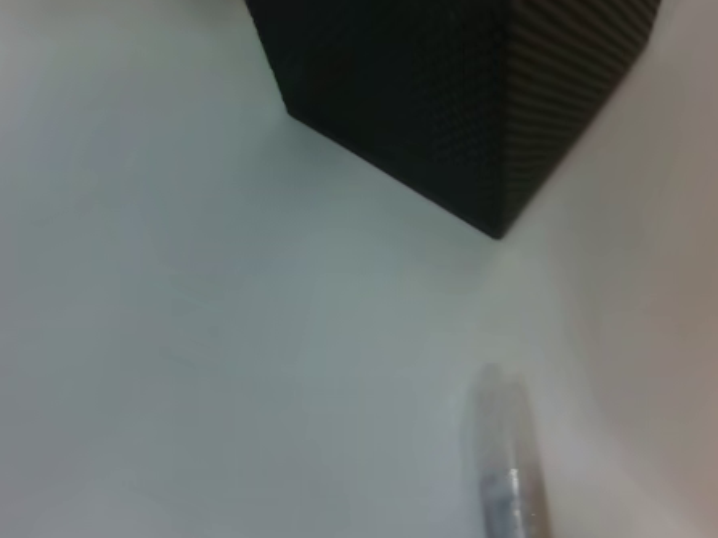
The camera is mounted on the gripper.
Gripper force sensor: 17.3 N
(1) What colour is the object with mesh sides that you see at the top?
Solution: The object with mesh sides is black.
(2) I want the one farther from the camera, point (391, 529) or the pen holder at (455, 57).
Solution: It's point (391, 529).
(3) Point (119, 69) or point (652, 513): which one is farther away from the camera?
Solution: My answer is point (119, 69).
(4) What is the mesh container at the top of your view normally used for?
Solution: It is normally used for holding pens and other stationery.
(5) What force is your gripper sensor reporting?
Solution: My gripper force sensor is reporting 17.3 N.
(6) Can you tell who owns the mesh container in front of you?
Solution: No, I can't tell who owns it.
